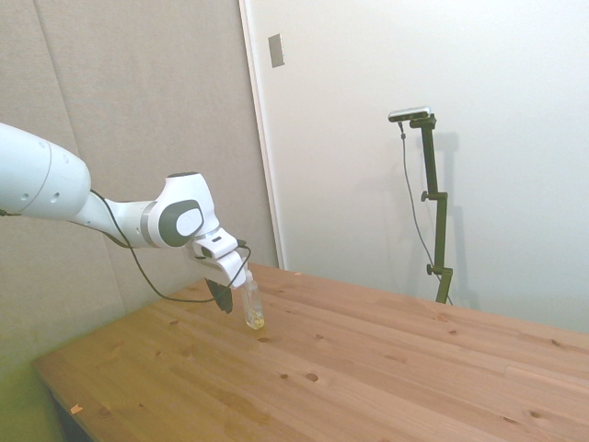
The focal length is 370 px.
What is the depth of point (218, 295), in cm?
88.2
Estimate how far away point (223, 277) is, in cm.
79.0
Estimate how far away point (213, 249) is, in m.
0.752
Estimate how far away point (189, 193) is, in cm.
72.9
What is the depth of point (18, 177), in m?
0.448
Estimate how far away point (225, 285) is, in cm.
83.4
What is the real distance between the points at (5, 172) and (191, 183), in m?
0.331
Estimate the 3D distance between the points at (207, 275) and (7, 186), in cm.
45.6
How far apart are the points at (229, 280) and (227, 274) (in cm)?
1.4
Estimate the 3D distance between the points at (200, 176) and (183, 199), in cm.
7.3
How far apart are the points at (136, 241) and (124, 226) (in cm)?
3.7
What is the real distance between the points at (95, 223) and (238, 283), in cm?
29.7
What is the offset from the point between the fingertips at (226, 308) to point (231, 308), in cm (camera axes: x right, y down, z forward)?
1.4, -0.4, -1.5
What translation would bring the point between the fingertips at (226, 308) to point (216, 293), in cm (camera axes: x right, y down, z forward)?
-2.2, -4.0, -1.1
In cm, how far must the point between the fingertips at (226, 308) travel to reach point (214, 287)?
6.2
